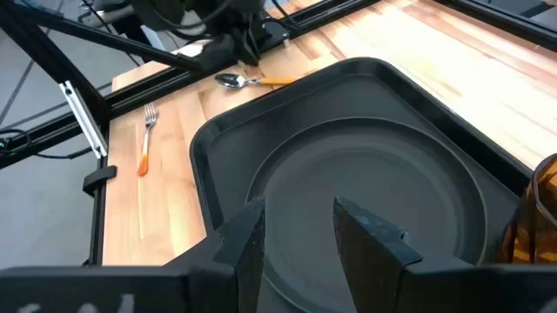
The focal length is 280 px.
right or left: where does the amber cup located at [528, 243] have to go to get to the tray located at [360, 88]? left
When the amber cup located at [528, 243] is moved over to the tray located at [360, 88], does it end up farther from the camera or closer to it? farther
